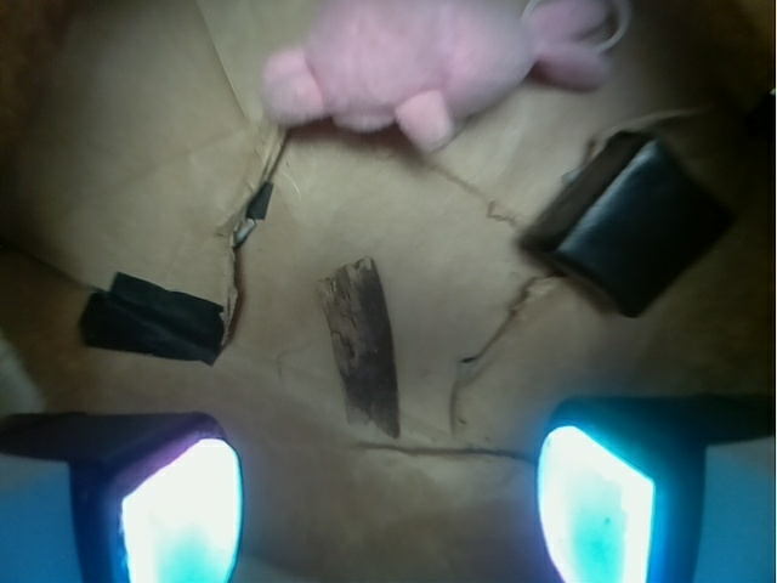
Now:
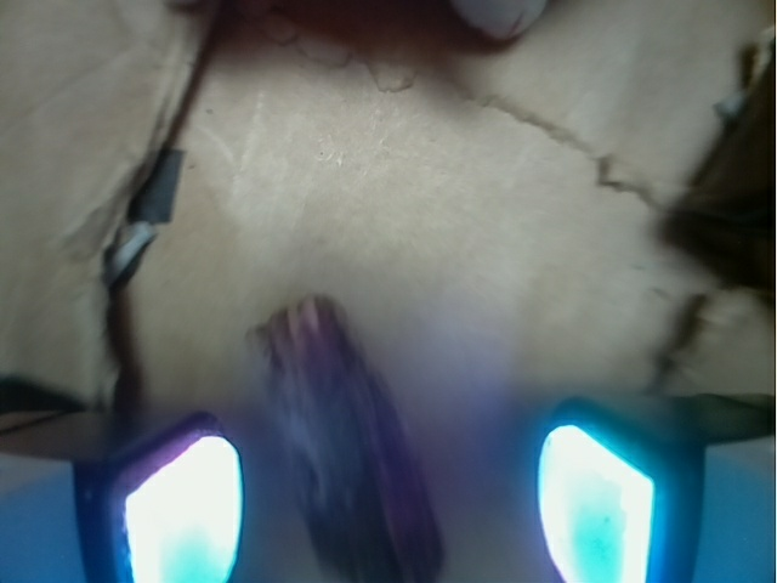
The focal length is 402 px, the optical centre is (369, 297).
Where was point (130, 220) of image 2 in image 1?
[246, 218]
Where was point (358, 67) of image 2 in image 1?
[366, 146]
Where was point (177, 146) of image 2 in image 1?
[270, 181]
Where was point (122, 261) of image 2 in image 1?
[239, 237]
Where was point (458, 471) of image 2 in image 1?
[402, 356]
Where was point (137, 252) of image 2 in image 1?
[247, 232]
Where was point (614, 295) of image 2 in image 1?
[490, 274]
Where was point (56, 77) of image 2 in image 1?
[204, 135]
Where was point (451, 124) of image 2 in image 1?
[412, 179]
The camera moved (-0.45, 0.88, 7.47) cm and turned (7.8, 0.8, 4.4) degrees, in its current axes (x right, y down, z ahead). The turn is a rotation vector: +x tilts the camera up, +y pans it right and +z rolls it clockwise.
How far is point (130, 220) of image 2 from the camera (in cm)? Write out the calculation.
Match in image 1: (246, 218)
Lens distortion: too large to triangulate
Estimated depth ≈ 7.2 cm
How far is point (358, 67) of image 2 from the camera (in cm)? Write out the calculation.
Match in image 1: (366, 146)
Lens distortion: small
With the camera's turn undone = (366, 146) rotated by (-7.8, -0.8, -4.4) degrees = (352, 207)
Disparity in y = 207 − 67 = 140 px
Pixels from centre = 207 − 297 = -90 px
Depth = (focal length × move down − pixels from centre × move ahead) / disparity = (402 × 0.88 − (-90) × 7.47) / 140 = (353.76 − (-672.3)) / 140 = 1026.06 / 140 = 7.3 cm
